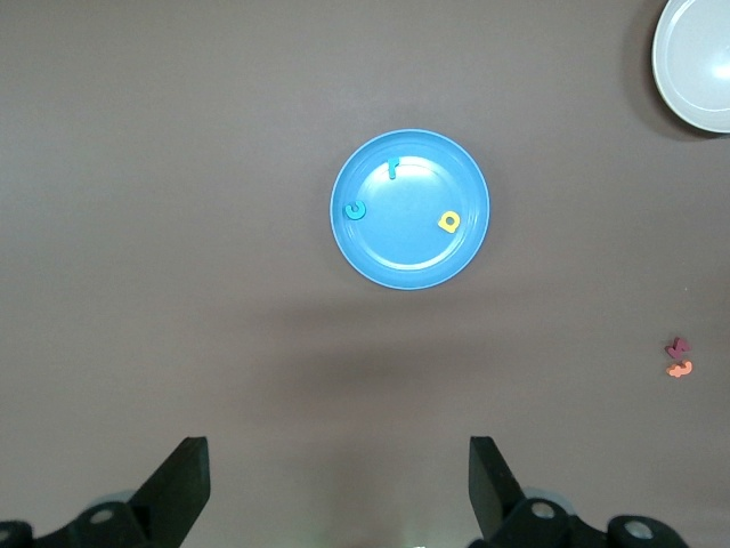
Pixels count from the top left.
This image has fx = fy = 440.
**what's the real distance the blue plate at <406, 246> to the surface at <642, 335>
[inches] Format: JSON**
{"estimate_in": 13.6}

**What is the distance between the camera and the blue plate at <406, 246>? [inches] Format: JSON**
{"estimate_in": 22.7}

**how far away is the surface at <651, 37> from the camera in this shot
[inches] Format: JSON**
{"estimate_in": 20.9}

